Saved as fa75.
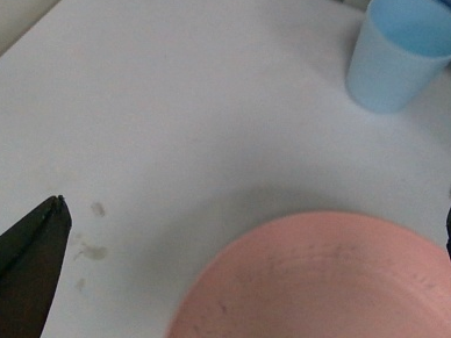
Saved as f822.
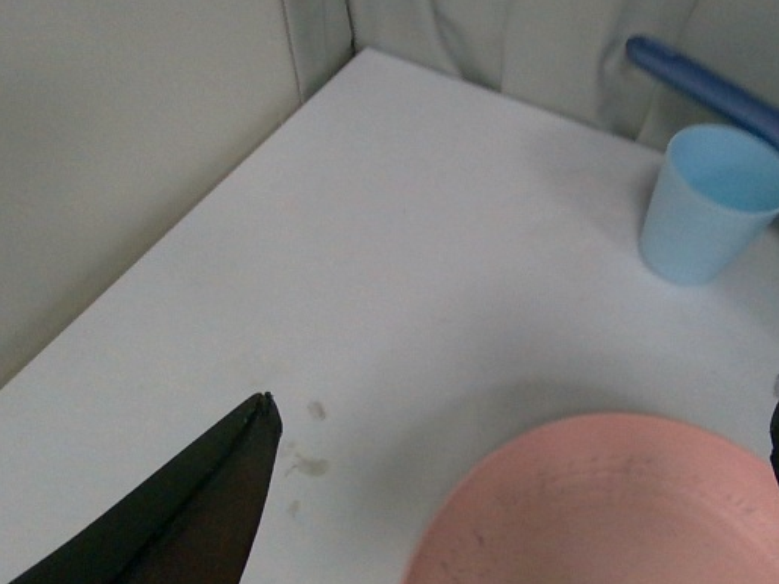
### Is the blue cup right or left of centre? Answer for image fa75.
Right.

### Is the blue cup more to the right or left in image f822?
Right.

